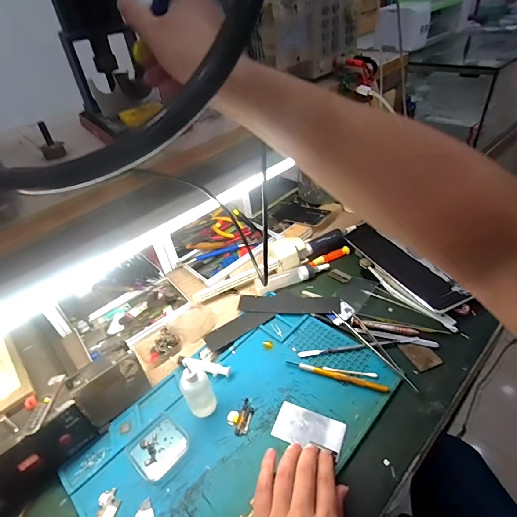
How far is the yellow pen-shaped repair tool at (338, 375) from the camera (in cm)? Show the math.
Opposite edges: (286, 362), (389, 391)
Actual size across the line of sight: about 14.4 cm
Size in the image = sqrt((389 - 286)^2 + (391 - 362)^2) = 107 px
Focal length: about 340 px
Distance from the camera = focal length * actual size / size in the image = 340 * 14.4 / 107 = 45.8 cm
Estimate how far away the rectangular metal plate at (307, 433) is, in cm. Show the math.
Opposite edges: (276, 417), (343, 443)
Actual size across the line of sight: about 8.5 cm
Size in the image = sqrt((343 - 276)^2 + (443 - 417)^2) = 72 px
Distance from the camera = focal length * actual size / size in the image = 340 * 8.5 / 72 = 40.1 cm
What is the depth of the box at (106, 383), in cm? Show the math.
Opposite edges: (79, 409), (138, 361)
Actual size across the line of sight: about 9.8 cm
Size in the image = sqrt((138 - 79)^2 + (409 - 361)^2) = 76 px
Distance from the camera = focal length * actual size / size in the image = 340 * 9.8 / 76 = 43.8 cm
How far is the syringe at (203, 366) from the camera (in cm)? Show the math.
Opposite edges: (181, 360), (230, 373)
Actual size across the line of sight: about 7.4 cm
Size in the image = sqrt((230 - 181)^2 + (373 - 360)^2) = 51 px
Distance from the camera = focal length * actual size / size in the image = 340 * 7.4 / 51 = 49.3 cm
